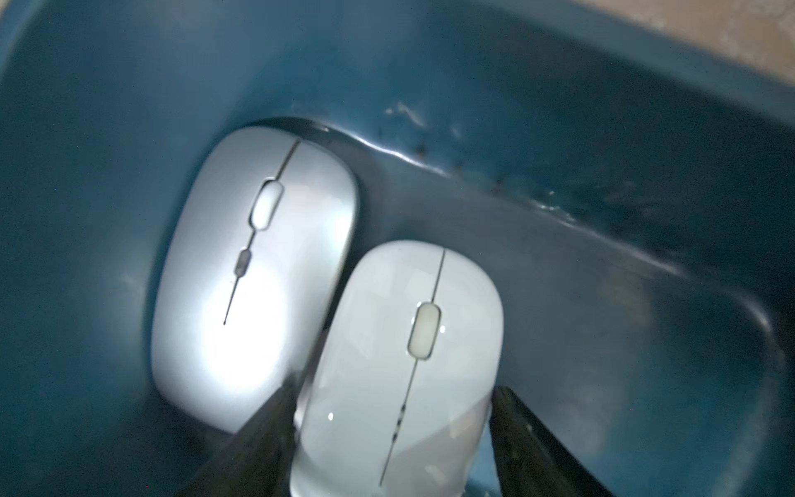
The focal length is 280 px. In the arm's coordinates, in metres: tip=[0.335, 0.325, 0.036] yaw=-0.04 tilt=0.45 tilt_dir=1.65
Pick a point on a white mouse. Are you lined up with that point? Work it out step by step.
White mouse: at (400, 365)
Going straight down, the gripper lands at: (394, 405)
Error right in the picture ≈ 0.002 m
Error up in the picture ≈ 0.018 m
Picture right, in the arm's axes = (cos(yaw), sin(yaw)) = (cos(-0.04), sin(-0.04)) = (0.999, -0.040)
Picture up, in the arm's axes = (-sin(yaw), cos(yaw)) = (0.040, 0.999)
Move = error right × picture right + error up × picture up = 0.002 × (0.999, -0.040) + 0.018 × (0.040, 0.999) = (0.003, 0.018) m
New position = tip + move = (0.335, 0.325) + (0.003, 0.018) = (0.338, 0.343) m
Distance to move = √(0.003² + 0.018²) = 0.018 m
Lined up (within 0.02 m)? 0.018 < 0.02, so yes
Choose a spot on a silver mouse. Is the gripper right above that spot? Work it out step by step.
Silver mouse: at (258, 267)
Going straight down, the gripper lands at: (394, 405)
Error right in the picture ≈ -0.045 m
Error up in the picture ≈ 0.043 m
Picture right, in the arm's axes = (cos(yaw), sin(yaw)) = (cos(-0.04), sin(-0.04)) = (0.999, -0.040)
Picture up, in the arm's axes = (-sin(yaw), cos(yaw)) = (0.040, 0.999)
Move = error right × picture right + error up × picture up = -0.045 × (0.999, -0.040) + 0.043 × (0.040, 0.999) = (-0.043, 0.045) m
New position = tip + move = (0.335, 0.325) + (-0.043, 0.045) = (0.292, 0.370) m
Distance to move = √((-0.043)² + 0.045²) = 0.062 m
Lined up (within 0.02 m)? 0.062 ≥ 0.02, so no
